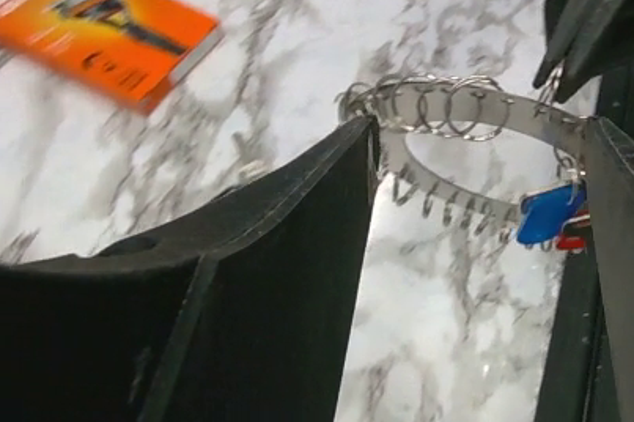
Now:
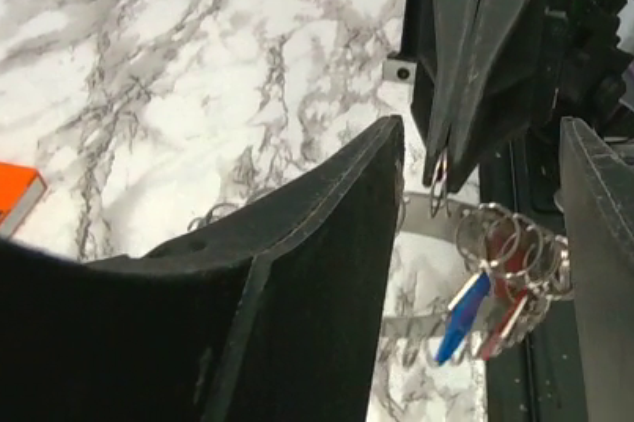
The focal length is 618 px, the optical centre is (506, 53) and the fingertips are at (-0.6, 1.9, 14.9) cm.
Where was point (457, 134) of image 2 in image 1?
[577, 50]
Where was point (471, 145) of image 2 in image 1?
[588, 62]
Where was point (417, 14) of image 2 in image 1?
out of view
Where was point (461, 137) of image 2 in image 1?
[581, 54]
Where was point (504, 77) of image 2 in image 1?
out of view
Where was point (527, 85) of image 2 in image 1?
out of view
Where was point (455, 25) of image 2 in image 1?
out of view
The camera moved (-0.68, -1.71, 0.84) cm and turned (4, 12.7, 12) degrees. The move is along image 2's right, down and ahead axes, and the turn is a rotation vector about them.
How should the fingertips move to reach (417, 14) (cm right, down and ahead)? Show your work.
In image 1: out of view, so can't triangulate
Depth ≈ 27.8 cm
Right of the camera = (x - centre x) × depth / focal length = (417 - 506) × 27.8 / 618 = -4.0 cm
Down from the camera = (y - centre y) × depth / focal length = (14 - 53) × 27.8 / 618 = -1.8 cm
From the fingertips = (right, down, depth) - fingertips = (-4.0, -1.8, 27.8) - (-0.6, 1.9, 14.9) = (-3.4, -3.7, 12.9) cm
Would closing now pinch that exact spot? no
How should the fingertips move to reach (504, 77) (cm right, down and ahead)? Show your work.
In image 1: out of view, so can't triangulate
Depth ≈ 23.7 cm
Right of the camera = (x - centre x) × depth / focal length = (504 - 506) × 23.7 / 618 = -0.1 cm
Down from the camera = (y - centre y) × depth / focal length = (77 - 53) × 23.7 / 618 = 0.9 cm
From the fingertips = (right, down, depth) - fingertips = (-0.1, 0.9, 23.7) - (-0.6, 1.9, 14.9) = (0.5, -1.0, 8.8) cm
Would closing now pinch that exact spot? no
